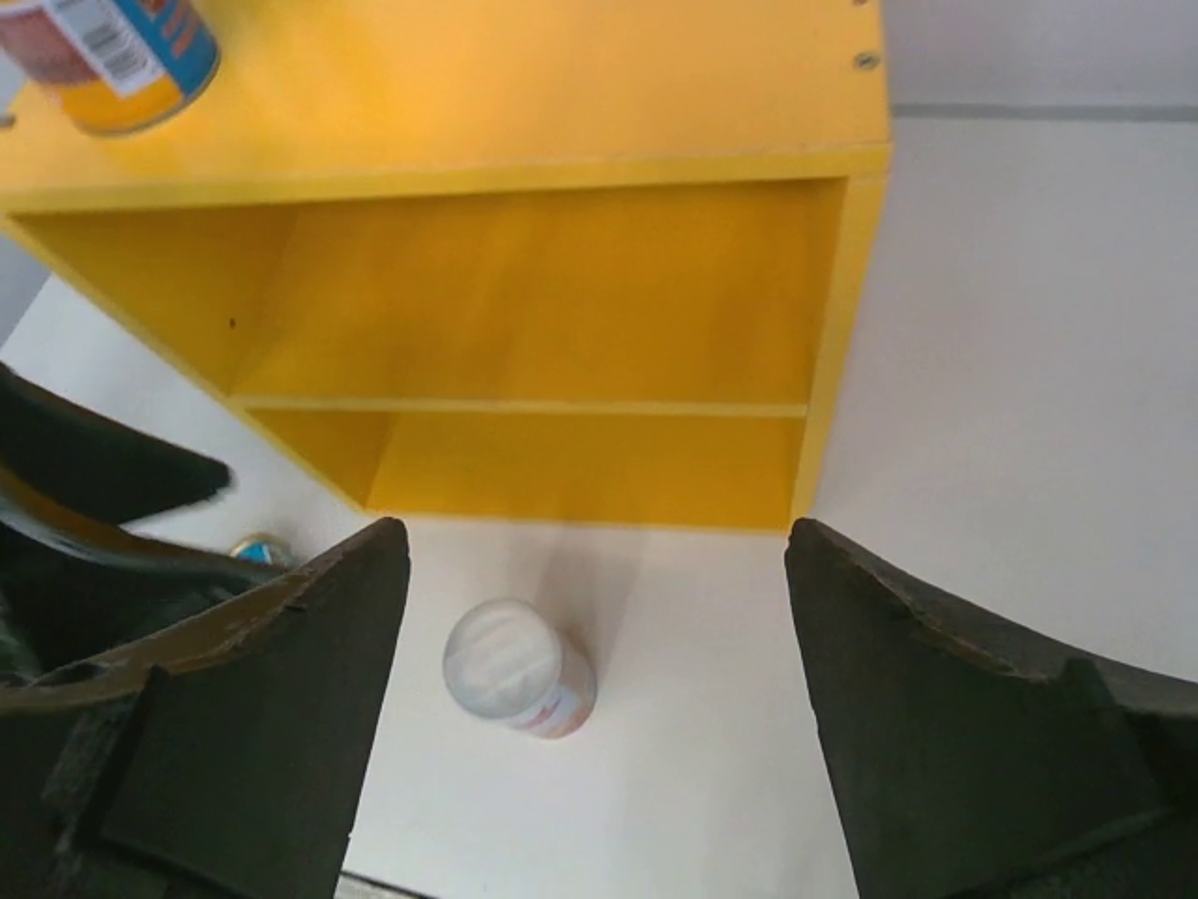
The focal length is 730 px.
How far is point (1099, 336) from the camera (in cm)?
55.5
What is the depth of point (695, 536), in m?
0.534
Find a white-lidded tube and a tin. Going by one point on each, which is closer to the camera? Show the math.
White-lidded tube: at (517, 675), depth ≈ 39.0 cm
Tin: at (122, 64), depth ≈ 25.7 cm
Compare the depths: 25.7 < 39.0
Closer: tin
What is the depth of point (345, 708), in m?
0.112
